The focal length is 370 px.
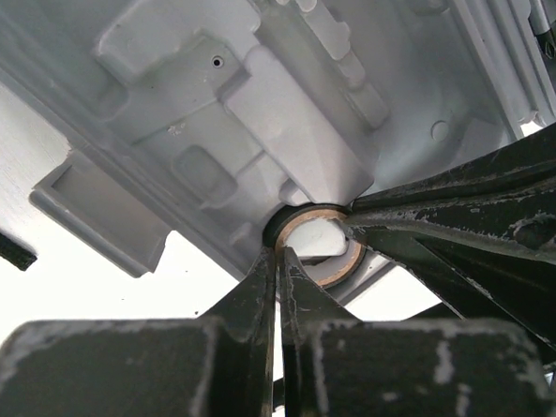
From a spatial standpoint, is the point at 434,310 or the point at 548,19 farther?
the point at 434,310

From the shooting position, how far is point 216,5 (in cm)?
10.9

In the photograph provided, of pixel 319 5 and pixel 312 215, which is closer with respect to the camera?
pixel 319 5

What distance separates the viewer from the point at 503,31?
0.123 m

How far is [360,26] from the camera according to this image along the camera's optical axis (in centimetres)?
13.0

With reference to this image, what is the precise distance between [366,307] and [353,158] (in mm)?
96

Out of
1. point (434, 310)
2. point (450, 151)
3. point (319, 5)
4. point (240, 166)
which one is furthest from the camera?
point (434, 310)

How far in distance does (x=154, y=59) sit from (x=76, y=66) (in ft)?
0.096

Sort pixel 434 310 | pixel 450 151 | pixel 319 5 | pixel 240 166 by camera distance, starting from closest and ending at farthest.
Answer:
pixel 319 5
pixel 240 166
pixel 450 151
pixel 434 310

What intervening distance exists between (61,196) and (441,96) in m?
0.142

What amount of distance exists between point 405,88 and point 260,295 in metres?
0.102

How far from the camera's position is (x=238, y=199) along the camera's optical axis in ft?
0.475

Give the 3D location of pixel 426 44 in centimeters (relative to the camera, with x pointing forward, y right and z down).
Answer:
(13.7, 5.6, -6.2)

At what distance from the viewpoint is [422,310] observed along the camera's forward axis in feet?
0.681

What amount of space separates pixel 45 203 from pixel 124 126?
0.038m

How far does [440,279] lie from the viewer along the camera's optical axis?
133 mm

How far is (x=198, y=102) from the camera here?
0.126 metres

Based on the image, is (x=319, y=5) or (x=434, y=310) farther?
(x=434, y=310)

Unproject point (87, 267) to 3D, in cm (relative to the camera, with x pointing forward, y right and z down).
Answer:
(15.5, -8.1, 2.5)

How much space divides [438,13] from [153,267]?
127mm

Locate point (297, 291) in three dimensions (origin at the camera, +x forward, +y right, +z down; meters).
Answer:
(0.096, 0.005, 0.022)

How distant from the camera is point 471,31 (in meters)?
0.120

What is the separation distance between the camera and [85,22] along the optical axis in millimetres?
114
